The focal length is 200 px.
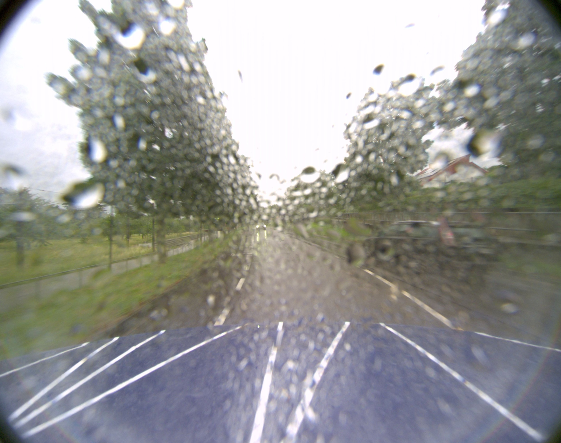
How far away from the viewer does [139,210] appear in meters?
6.75

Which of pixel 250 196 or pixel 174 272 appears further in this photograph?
pixel 250 196

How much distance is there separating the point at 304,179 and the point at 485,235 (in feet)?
184

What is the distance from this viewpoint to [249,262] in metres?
8.36

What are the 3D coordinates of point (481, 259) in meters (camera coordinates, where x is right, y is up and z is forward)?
(3.90, -0.70, 3.85)

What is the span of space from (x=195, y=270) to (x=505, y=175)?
64.0ft

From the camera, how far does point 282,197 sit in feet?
168

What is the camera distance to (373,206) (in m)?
19.3

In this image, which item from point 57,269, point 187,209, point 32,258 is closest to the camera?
point 187,209

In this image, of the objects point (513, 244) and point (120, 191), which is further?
point (120, 191)

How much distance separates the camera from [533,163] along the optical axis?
28.1 ft

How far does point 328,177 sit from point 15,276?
51704 millimetres

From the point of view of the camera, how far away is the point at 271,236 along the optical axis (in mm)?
20839

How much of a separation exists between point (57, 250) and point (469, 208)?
126ft

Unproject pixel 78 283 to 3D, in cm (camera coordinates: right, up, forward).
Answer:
(-1134, -335, 1098)

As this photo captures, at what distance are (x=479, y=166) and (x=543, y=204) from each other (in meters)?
37.2

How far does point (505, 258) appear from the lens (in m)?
3.73

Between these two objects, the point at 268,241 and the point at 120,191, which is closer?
the point at 120,191

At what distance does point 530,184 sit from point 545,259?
286 inches

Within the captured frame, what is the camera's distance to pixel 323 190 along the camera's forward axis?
50.7m

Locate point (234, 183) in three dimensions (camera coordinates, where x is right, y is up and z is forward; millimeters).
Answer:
(-4108, 3500, 17270)

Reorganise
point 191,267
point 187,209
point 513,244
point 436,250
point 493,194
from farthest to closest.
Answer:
point 493,194
point 187,209
point 191,267
point 436,250
point 513,244

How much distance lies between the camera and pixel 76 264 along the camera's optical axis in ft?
52.2
